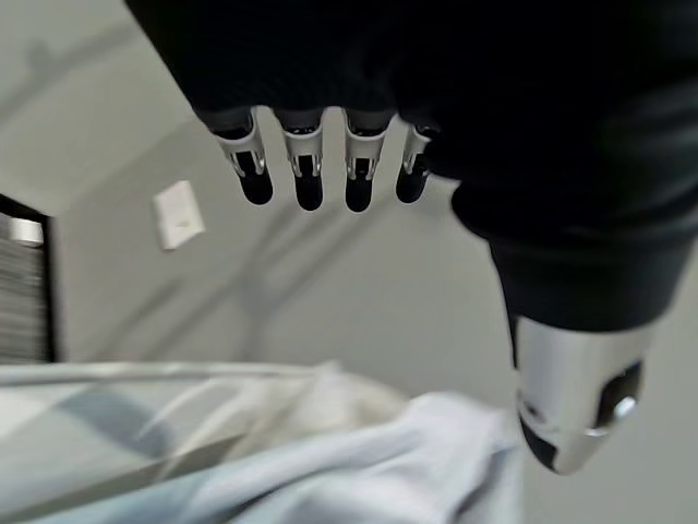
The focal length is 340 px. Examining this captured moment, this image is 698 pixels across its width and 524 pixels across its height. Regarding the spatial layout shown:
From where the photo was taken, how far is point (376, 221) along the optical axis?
619 mm

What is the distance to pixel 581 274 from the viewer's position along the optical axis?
0.225ft

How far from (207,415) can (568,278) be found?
173 millimetres

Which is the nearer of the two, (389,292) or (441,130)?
(441,130)

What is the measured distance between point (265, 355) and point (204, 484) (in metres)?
0.472

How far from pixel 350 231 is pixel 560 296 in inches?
22.13

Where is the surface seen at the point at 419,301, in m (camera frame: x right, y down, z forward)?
(0.103, 0.034, 0.556)

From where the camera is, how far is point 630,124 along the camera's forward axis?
1.99 inches

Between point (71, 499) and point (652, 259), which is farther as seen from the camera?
point (71, 499)

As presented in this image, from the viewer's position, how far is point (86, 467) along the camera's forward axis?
0.146 meters

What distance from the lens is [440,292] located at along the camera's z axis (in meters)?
0.553

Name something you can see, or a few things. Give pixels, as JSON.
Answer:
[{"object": "fabric", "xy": [328, 471]}, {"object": "white socket plate", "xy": [177, 214]}]

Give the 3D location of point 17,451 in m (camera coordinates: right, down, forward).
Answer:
(-0.143, 0.072, 0.142)

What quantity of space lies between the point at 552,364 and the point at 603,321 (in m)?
0.018

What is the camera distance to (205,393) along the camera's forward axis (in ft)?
0.592

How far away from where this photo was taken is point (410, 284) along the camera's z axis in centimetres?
56.8

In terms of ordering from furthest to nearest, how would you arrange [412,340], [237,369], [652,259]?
[412,340]
[237,369]
[652,259]

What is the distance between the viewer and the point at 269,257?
0.657m
